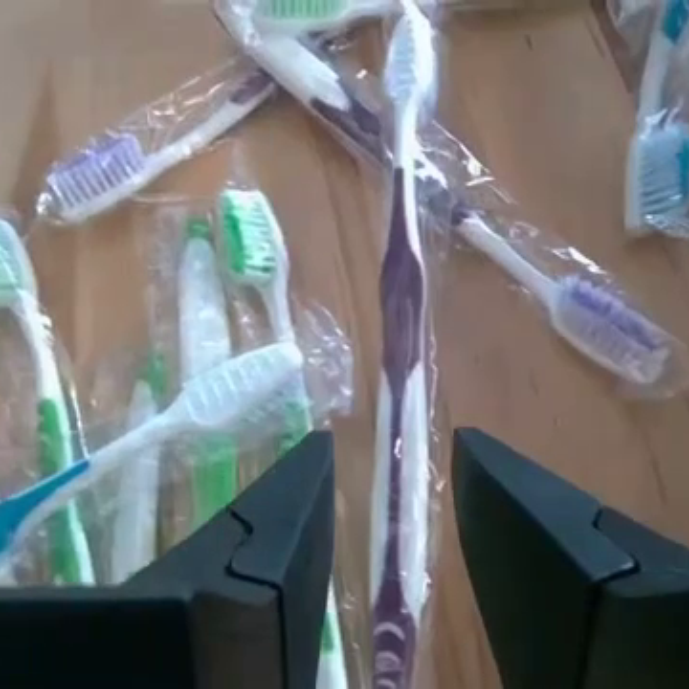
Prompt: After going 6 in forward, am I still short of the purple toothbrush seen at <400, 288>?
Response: no

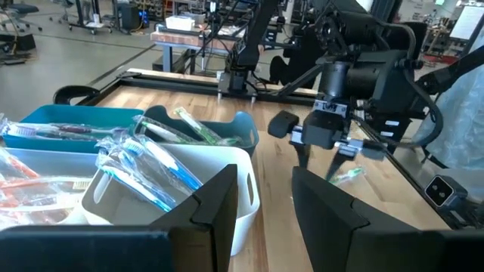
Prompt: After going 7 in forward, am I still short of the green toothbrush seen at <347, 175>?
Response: yes

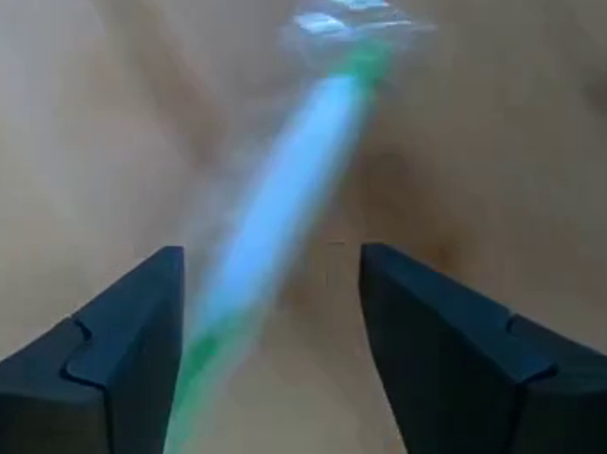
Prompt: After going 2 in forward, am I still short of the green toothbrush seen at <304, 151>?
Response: no

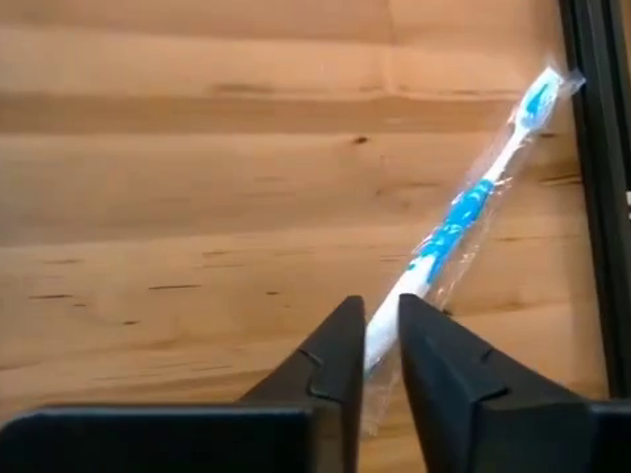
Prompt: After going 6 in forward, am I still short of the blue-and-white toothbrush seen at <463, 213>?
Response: no

